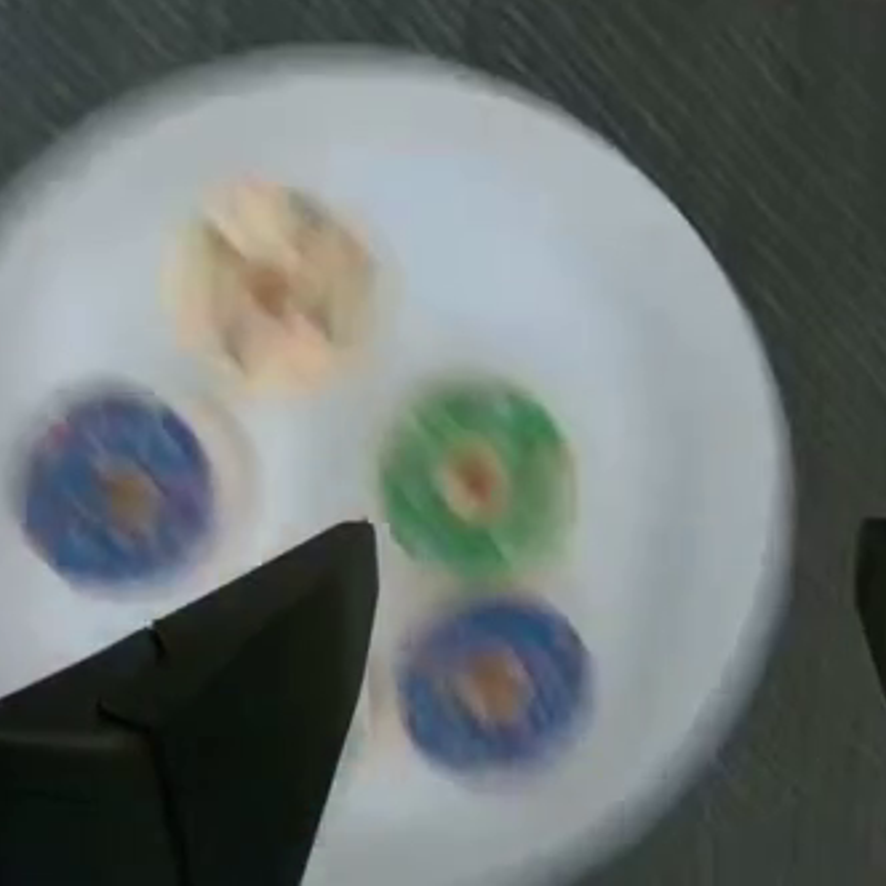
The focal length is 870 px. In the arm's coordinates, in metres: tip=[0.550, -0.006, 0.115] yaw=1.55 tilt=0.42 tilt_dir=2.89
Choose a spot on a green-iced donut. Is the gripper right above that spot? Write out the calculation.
Green-iced donut: pixel (476, 473)
Where the gripper would land: (552, 521)
Offset right in the image ≈ -0.017 m
Offset up in the image ≈ 0.012 m
Image right, in the arm's axes = (cos(yaw), sin(yaw)) = (cos(1.55), sin(1.55)) = (0.021, 1.000)
Image up, in the arm's axes = (-sin(yaw), cos(yaw)) = (-1.000, 0.021)
Move = offset right · image right + offset up · image up = -0.017 · (0.021, 1.000) + 0.012 · (-1.000, 0.021) = (-0.012, -0.017) m
Target = tip + move = (0.550, -0.006) + (-0.012, -0.017) = (0.538, -0.023) m
Length of the move = √((-0.012)² + (-0.017)²) = 0.021 m
Lined up (within 0.02 m)? 0.021 ≥ 0.02, so no
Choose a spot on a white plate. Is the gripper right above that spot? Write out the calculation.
White plate: pixel (553, 284)
Where the gripper would land: (552, 521)
Offset right in the image ≈ 0.002 m
Offset up in the image ≈ 0.057 m
Image right, in the arm's axes = (cos(yaw), sin(yaw)) = (cos(1.55), sin(1.55)) = (0.021, 1.000)
Image up, in the arm's axes = (-sin(yaw), cos(yaw)) = (-1.000, 0.021)
Move = offset right · image right + offset up · image up = 0.002 · (0.021, 1.000) + 0.057 · (-1.000, 0.021) = (-0.057, 0.003) m
Target = tip + move = (0.550, -0.006) + (-0.057, 0.003) = (0.493, -0.003) m
Length of the move = √((-0.057)² + 0.003²) = 0.057 m
Lined up (within 0.02 m)? 0.057 ≥ 0.02, so no
